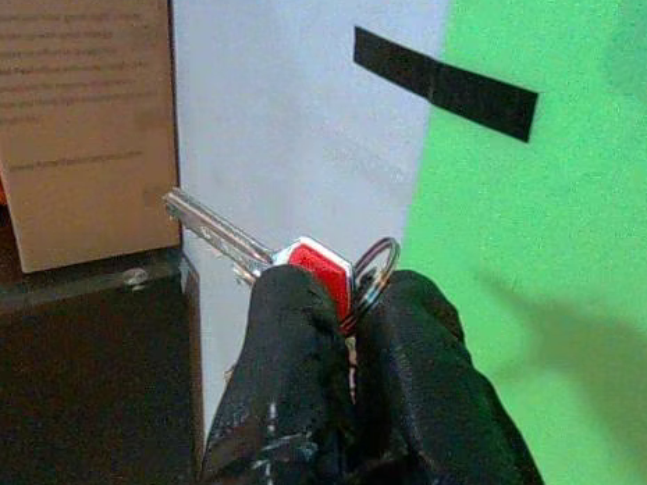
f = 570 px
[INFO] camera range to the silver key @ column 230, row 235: 116 mm
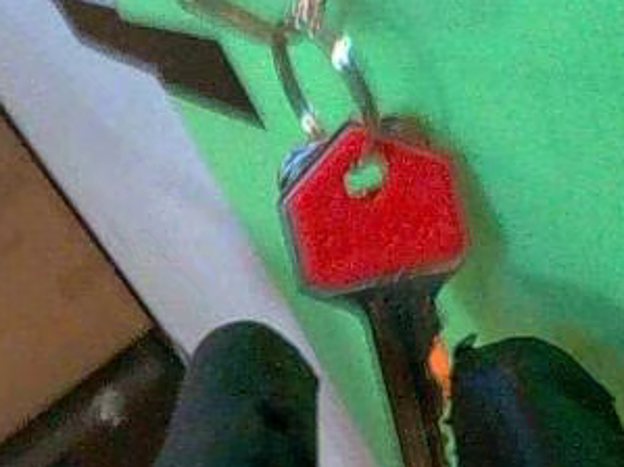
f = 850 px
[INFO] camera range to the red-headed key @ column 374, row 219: 104 mm
